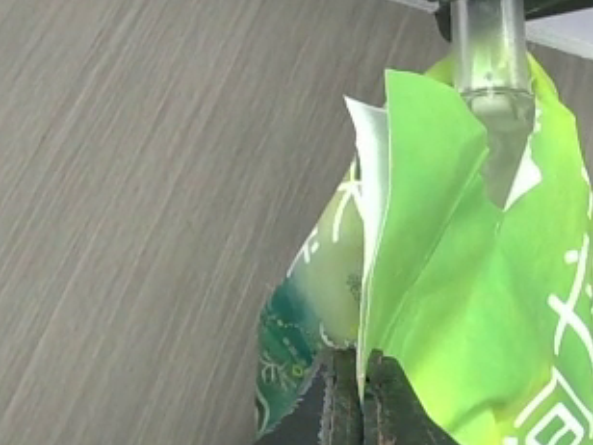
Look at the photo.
1. Estimate the distance that separates the point at (97,64) and the point at (31,444).
[A] 13 centimeters [B] 47 centimeters [C] 25 centimeters
C
2. Estimate the distance that separates the point at (12,183) and the point at (403,166).
[A] 17 centimeters [B] 4 centimeters [C] 37 centimeters [D] 8 centimeters
C
3. Estimate the distance that separates the point at (27,201) and the point at (366,64).
[A] 10 centimeters [B] 51 centimeters [C] 111 centimeters [D] 23 centimeters
D
4. depth from camera for the point at (97,64)
[A] 51 centimeters [B] 125 centimeters [C] 80 centimeters
A
5. Is it the point at (366,64) or the point at (403,166) that's farther from the camera?
[A] the point at (403,166) [B] the point at (366,64)
B
